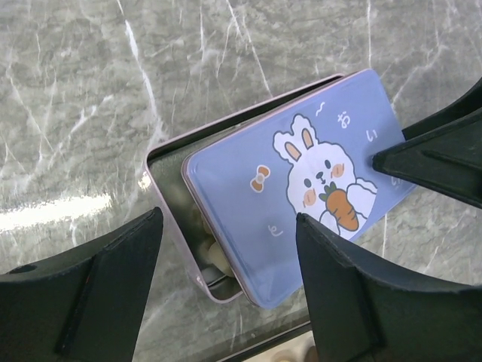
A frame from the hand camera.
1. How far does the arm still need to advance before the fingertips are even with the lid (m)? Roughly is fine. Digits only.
0.07
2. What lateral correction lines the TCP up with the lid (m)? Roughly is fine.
right: 0.05
